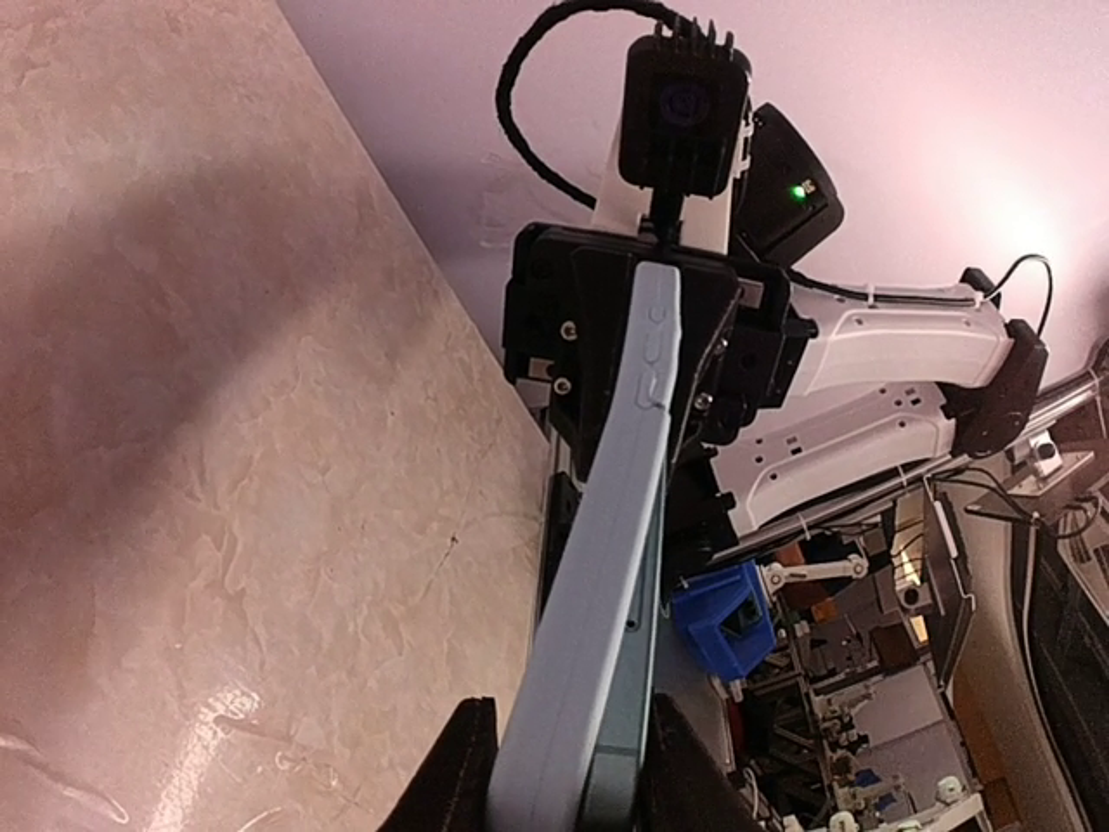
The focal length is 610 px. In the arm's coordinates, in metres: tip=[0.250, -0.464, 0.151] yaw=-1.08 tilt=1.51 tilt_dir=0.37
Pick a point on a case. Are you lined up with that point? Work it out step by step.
Case: at (598, 574)
Going straight down, the gripper lands at: (149, 783)
Offset right in the picture ≈ -0.024 m (measured in the arm's xy plane; from this camera angle, the point appears right of the landing spot)
Offset up in the picture ≈ 0.007 m
Picture right, in the arm's axes = (cos(yaw), sin(yaw)) = (cos(-1.08), sin(-1.08)) = (0.471, -0.882)
Picture up, in the arm's axes = (-sin(yaw), cos(yaw)) = (0.882, 0.471)
Move = offset right × picture right + offset up × picture up = -0.024 × (0.471, -0.882) + 0.007 × (0.882, 0.471) = (-0.005, 0.024) m
Goal = tip + move = (0.250, -0.464) + (-0.005, 0.024) = (0.245, -0.440) m
Distance to move = √((-0.005)² + 0.024²) = 0.025 m
Lined up (within 0.02 m)? 0.025 ≥ 0.02, so no
